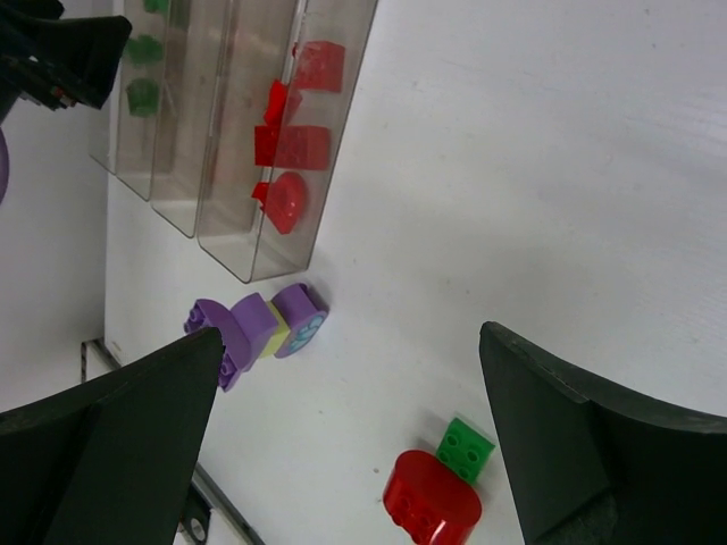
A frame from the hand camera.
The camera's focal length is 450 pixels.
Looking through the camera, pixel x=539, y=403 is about 0.097 meters away.
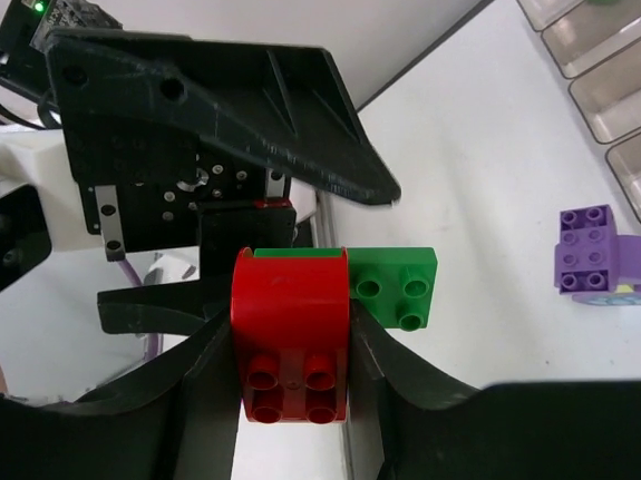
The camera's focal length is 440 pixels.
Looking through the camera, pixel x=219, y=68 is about 0.164 meters away.
